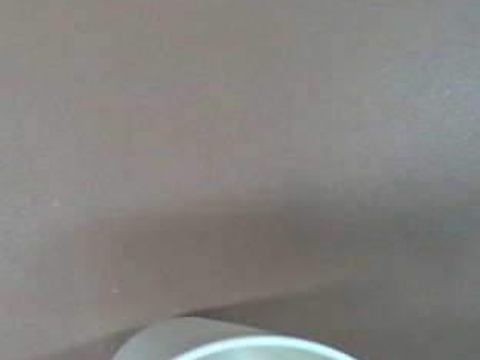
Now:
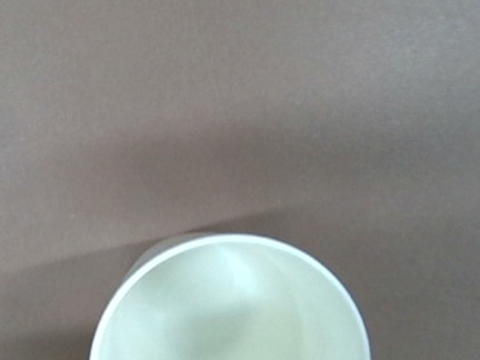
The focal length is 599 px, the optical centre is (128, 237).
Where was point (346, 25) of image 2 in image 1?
[413, 65]
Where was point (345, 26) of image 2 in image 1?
[412, 67]
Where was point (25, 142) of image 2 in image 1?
[59, 208]
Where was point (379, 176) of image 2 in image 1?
[465, 231]
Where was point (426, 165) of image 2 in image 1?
out of view
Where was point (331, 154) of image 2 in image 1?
[408, 208]
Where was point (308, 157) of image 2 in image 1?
[381, 213]
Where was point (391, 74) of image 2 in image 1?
[468, 116]
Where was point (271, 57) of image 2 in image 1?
[331, 104]
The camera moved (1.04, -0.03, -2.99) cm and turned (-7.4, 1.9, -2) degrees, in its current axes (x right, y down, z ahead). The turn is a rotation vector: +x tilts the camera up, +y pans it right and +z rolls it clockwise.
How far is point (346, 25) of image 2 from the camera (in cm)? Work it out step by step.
Same point in image 1: (413, 65)
Lens distortion: small
Without the rotation = (413, 65) rotated by (7.4, -1.9, 2) degrees = (409, -9)
Shift in x = 409 - 346 = 63 px
Pixels from centre = 409 - 128 = 281 px
Depth = (focal length × move right - pixels from centre × move ahead) / shift = (599 × 1.04 - 281 × (-2.99)) / 63 = (622.96 - (-840.19)) / 63 = 1463.15 / 63 = 23.2 cm
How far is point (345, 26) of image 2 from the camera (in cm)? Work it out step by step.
Same point in image 1: (412, 67)
Lens distortion: small
Without the rotation = (412, 67) rotated by (7.4, -1.9, 2) degrees = (407, -7)
Shift in x = 407 - 345 = 62 px
Pixels from centre = 407 - 128 = 279 px
Depth = (focal length × move right - pixels from centre × move ahead) / shift = (599 × 1.04 - 279 × (-2.99)) / 62 = (622.96 - (-834.21)) / 62 = 1457.17 / 62 = 23.5 cm
